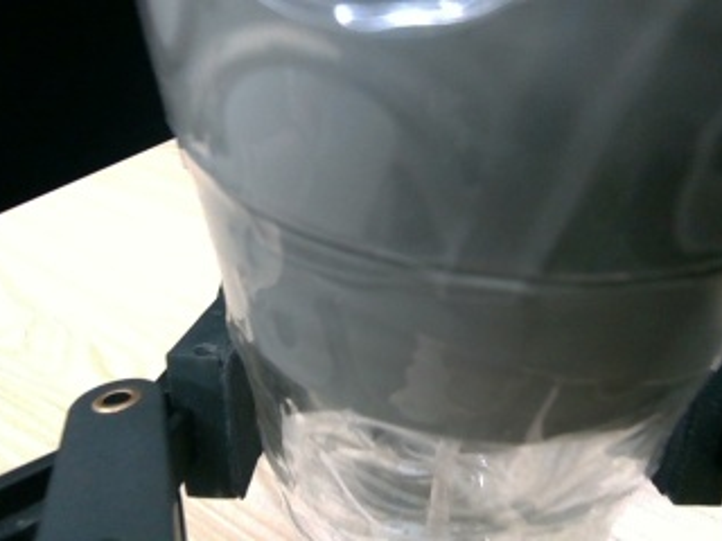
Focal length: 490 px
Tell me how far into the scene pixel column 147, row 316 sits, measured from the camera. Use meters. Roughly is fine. about 0.34 m
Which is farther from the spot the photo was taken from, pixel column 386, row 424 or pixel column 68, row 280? pixel column 68, row 280
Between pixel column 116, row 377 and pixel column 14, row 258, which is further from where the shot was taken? pixel column 14, row 258
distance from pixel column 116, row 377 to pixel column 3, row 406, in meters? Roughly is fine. about 0.06 m
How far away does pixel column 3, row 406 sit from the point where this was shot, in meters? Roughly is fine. about 0.29 m
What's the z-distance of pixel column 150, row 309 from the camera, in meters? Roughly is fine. about 0.35 m
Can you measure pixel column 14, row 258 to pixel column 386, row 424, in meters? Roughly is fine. about 0.45 m
